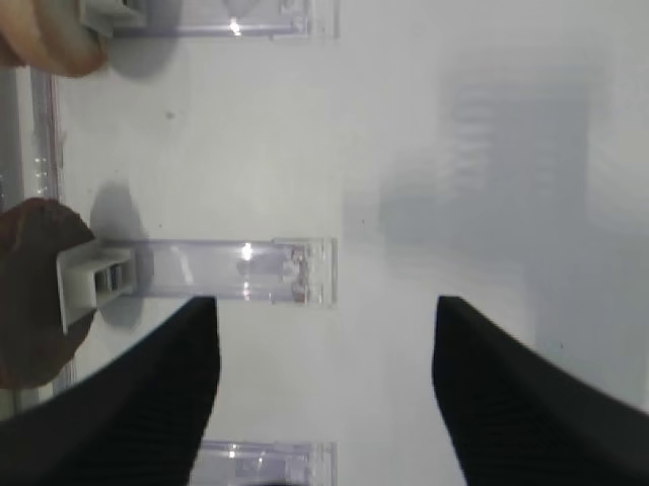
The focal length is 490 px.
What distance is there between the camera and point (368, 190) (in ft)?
0.918

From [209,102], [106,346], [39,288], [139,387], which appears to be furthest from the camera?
[106,346]

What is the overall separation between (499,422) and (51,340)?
241 mm

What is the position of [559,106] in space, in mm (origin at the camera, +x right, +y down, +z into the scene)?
(122, -64, 263)

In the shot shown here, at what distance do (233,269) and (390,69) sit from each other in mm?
145

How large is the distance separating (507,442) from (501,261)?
0.695 ft

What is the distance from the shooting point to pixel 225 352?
30.5 cm

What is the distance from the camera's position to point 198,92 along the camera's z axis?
0.921ft

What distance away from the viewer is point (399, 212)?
0.280 meters

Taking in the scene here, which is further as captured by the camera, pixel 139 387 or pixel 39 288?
pixel 39 288

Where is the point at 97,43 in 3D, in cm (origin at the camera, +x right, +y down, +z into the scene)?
(-11.8, -9.5, 25.7)

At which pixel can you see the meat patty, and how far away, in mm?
(35, 293), 243 mm

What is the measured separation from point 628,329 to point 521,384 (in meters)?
0.244

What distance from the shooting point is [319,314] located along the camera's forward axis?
29.4cm

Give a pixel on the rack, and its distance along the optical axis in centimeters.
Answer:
[234,271], 29.5 centimeters

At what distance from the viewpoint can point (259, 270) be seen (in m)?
0.294

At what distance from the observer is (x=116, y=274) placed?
0.281 meters

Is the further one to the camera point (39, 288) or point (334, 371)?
point (334, 371)

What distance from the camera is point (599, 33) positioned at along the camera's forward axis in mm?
256
